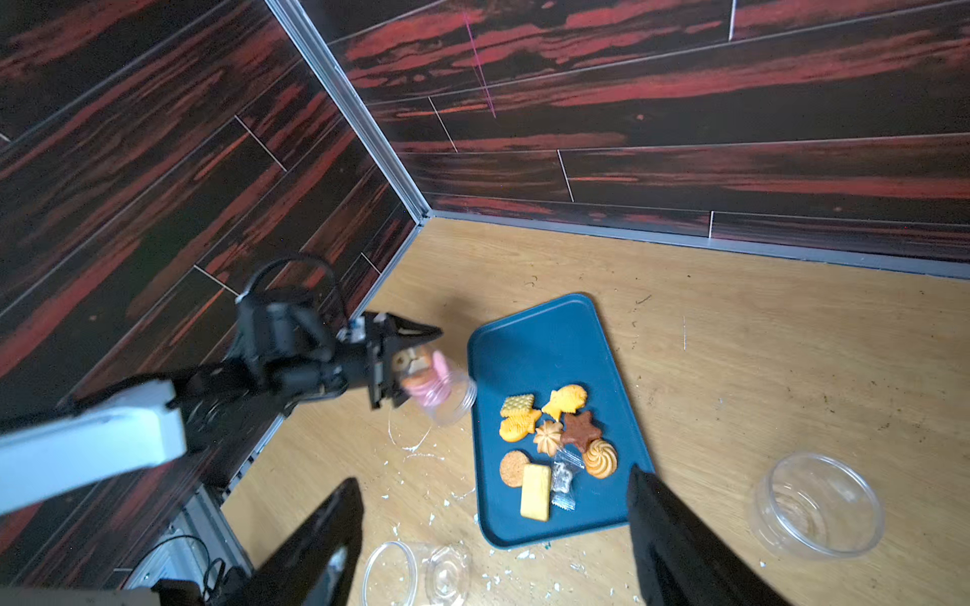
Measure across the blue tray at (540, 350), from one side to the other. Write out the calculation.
Real size ≈ 22.2 cm
Edge pixels: (473, 435), (629, 403)
Size in the image = √((629 − 473)² + (435 − 403)²) = 159 px
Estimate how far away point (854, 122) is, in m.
0.36
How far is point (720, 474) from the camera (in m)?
0.37
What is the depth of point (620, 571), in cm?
35.8
